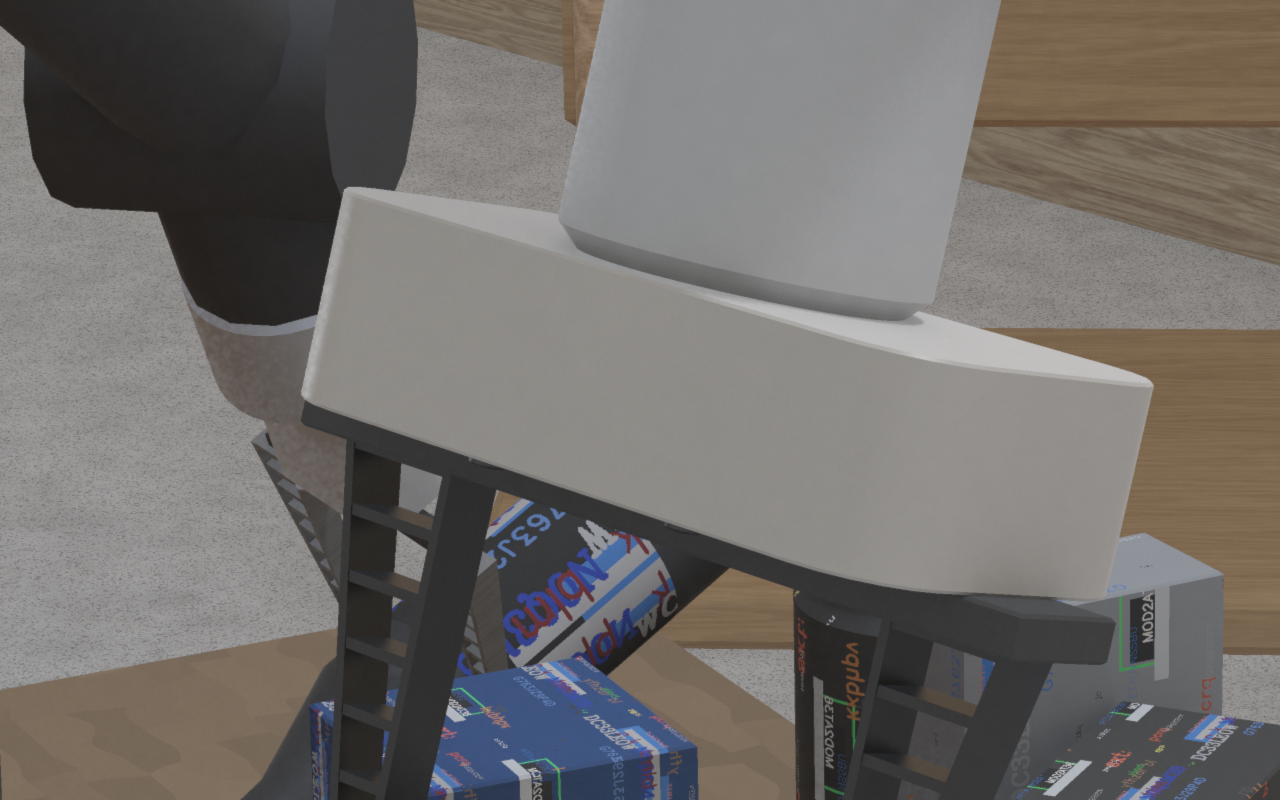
Operator: Guess how far the surface at (337, 379) is from the lens. In feet, please. Leave out the unit.
Robot: 2.3
Operator: Give me the range from the camera to the surface at (1076, 714). In feet, please. Leave out the unit.
Robot: 4.8
Operator: Where along the depth axis is the surface at (680, 556), counting from the camera in feet? Leave out the unit.
Robot: 5.5
Operator: Estimate the camera's range to the surface at (499, 614). In feet, please. Leave out the unit.
Robot: 5.2
Operator: what is distance of the surface at (497, 644) to the camera
In feet, please. Leave out the unit.
Robot: 5.2
Operator: Guess how far the surface at (48, 158) is from the lens. In feet, please. Leave out the unit.
Robot: 4.8
